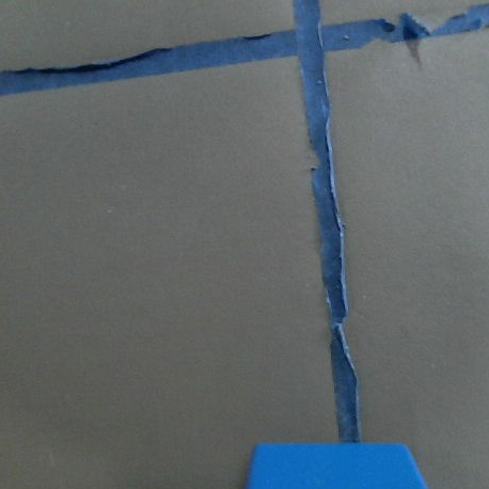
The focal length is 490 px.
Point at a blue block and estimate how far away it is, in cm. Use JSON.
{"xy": [345, 477], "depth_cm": 12.8}
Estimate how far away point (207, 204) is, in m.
0.18
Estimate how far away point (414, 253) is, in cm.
17.7
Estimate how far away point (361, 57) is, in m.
0.18
